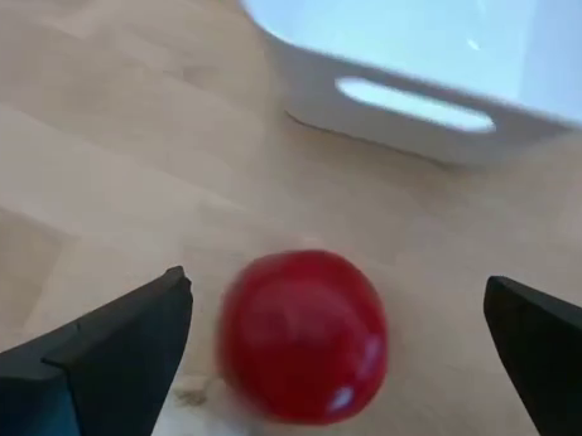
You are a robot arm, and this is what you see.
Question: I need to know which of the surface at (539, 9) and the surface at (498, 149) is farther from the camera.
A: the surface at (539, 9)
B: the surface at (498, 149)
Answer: A

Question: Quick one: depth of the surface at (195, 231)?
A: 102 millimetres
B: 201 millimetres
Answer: B

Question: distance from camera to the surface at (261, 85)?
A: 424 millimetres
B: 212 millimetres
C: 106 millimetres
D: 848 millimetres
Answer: B

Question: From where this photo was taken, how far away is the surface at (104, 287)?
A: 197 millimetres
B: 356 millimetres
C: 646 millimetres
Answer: A

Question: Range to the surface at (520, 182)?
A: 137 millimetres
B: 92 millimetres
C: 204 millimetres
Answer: C

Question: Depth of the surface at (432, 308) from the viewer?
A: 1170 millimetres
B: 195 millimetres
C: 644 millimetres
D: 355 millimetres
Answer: B

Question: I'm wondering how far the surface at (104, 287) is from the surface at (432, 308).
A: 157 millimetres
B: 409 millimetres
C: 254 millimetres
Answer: A

